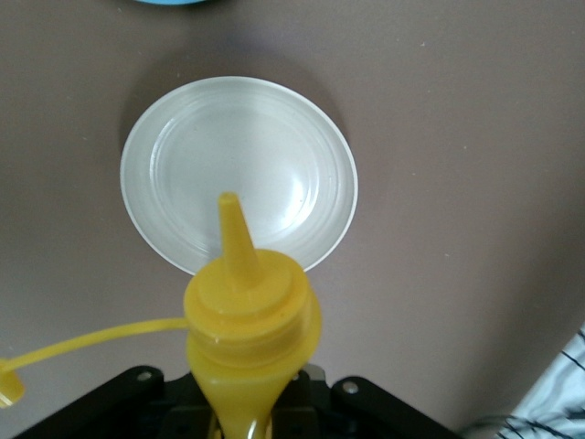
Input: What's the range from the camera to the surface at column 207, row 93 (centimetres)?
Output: 26.4
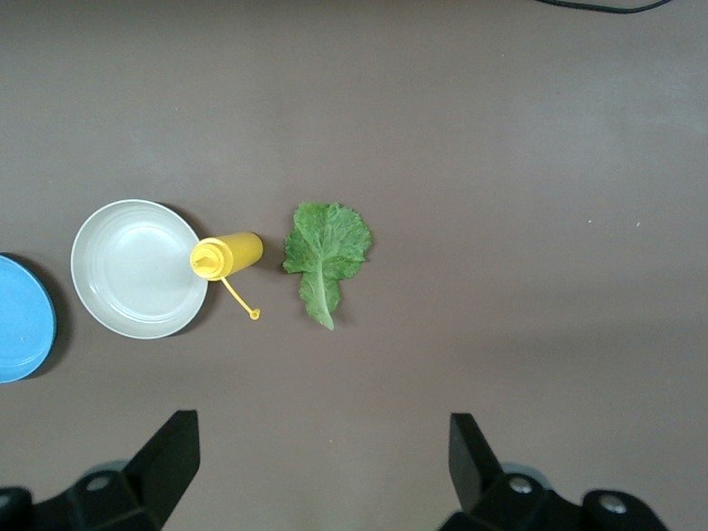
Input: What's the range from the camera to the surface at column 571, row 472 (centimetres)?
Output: 63.3
